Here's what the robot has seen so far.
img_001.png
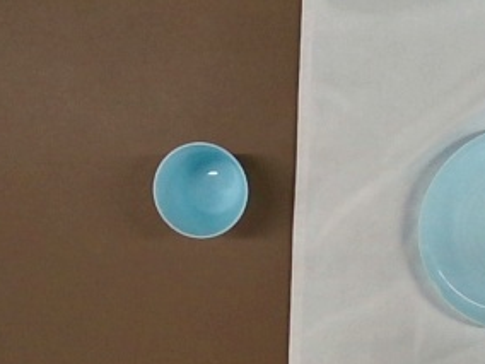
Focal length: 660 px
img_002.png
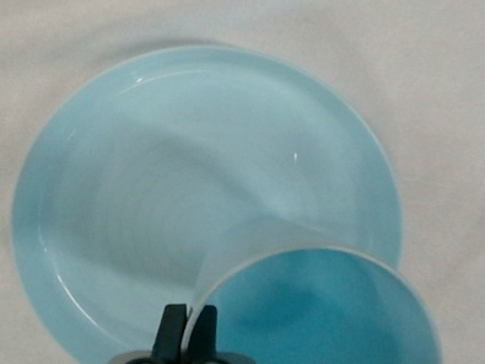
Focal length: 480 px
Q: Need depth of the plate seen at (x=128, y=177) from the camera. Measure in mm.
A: 227 mm
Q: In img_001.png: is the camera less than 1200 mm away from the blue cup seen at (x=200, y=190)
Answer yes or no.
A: yes
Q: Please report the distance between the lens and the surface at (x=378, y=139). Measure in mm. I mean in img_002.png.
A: 231 mm
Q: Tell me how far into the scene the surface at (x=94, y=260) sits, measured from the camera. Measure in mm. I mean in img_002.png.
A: 239 mm
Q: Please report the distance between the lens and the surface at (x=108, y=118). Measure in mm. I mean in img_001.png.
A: 626 mm
